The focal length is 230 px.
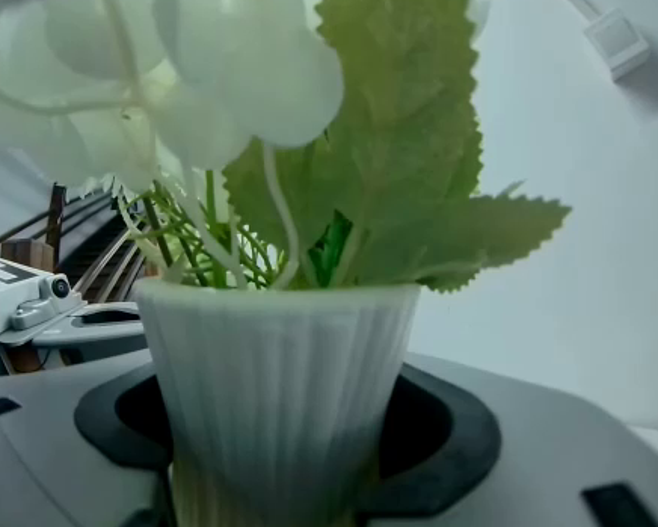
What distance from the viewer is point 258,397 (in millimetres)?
56

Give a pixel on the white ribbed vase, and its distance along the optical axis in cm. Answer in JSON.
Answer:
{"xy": [282, 387], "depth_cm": 5.7}

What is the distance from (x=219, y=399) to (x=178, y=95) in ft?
0.278

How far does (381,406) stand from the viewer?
7.2cm

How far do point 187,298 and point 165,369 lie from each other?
2.6 centimetres

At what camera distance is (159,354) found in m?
0.053

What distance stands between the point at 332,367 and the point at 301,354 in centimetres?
1.0

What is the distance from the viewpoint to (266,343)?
0.054 metres

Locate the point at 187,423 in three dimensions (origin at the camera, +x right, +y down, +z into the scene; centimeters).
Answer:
(-4.1, 5.1, 5.5)

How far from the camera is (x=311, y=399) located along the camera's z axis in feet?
0.196

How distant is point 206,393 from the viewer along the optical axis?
5.3 centimetres

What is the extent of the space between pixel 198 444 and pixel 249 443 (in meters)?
0.018

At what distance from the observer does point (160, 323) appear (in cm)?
5.0

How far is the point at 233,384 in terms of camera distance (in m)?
0.054

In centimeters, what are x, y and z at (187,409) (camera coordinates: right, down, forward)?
(-4.0, 4.5, 5.4)
